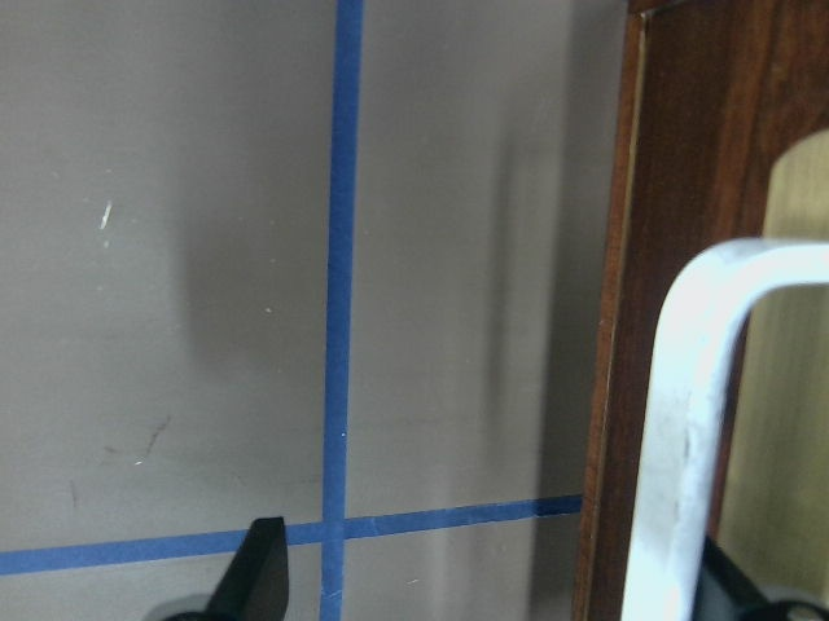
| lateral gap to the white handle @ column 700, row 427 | 1.8 inches right |
